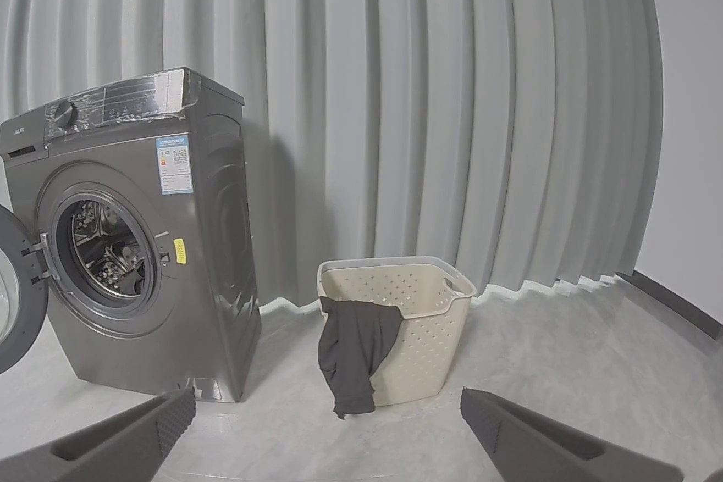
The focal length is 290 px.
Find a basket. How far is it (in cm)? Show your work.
Pixel: (429, 291)
Opposite edges: (394, 257), (403, 402)
Apparent span = √((403 − 394)² + (402 − 257)²) = 145 px
Actual span ≈ 42.1 cm
Depth = focal length × actual span / apparent span = 290 × 42.1 / 145 = 84.2 cm
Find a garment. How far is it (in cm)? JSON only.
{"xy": [359, 332], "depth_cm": 57.5}
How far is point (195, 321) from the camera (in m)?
0.625
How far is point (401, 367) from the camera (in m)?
0.680
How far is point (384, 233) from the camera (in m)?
1.155
